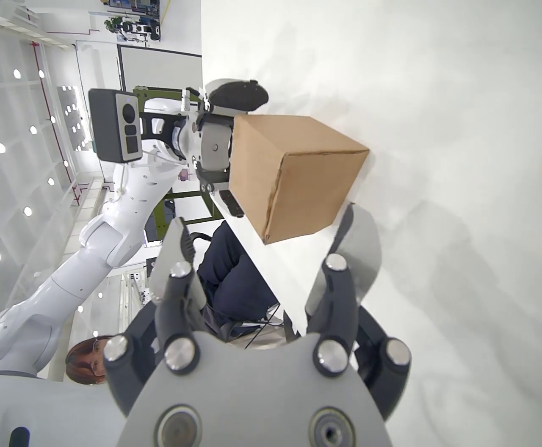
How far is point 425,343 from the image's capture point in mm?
134

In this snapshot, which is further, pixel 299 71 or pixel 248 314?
pixel 248 314

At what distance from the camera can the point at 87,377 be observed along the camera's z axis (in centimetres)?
70.9

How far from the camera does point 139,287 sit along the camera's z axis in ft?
20.253

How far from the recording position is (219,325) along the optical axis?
0.815 metres

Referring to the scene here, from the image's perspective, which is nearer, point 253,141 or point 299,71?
point 253,141

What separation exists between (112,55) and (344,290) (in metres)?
7.124

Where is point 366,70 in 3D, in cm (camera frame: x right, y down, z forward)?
(7.6, -10.3, 14.0)

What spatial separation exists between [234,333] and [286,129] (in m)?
0.868

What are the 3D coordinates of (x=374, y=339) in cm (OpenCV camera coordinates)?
(4.2, 4.8, 7.2)

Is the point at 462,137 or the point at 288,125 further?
the point at 288,125

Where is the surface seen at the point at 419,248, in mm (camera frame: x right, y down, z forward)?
(106, 25, 129)

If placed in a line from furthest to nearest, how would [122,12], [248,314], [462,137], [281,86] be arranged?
[122,12] → [248,314] → [281,86] → [462,137]

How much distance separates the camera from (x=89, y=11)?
388.5 centimetres

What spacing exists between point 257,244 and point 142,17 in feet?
19.919

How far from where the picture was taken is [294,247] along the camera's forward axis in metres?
0.273

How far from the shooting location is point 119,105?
0.593 feet

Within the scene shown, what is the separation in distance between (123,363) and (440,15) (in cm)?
21.4

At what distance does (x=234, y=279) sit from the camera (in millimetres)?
759

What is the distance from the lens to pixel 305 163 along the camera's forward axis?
0.421ft

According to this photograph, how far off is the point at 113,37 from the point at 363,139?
7043mm

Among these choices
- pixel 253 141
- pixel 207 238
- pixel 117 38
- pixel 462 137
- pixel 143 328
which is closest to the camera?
pixel 143 328

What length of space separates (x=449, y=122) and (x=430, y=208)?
50 millimetres
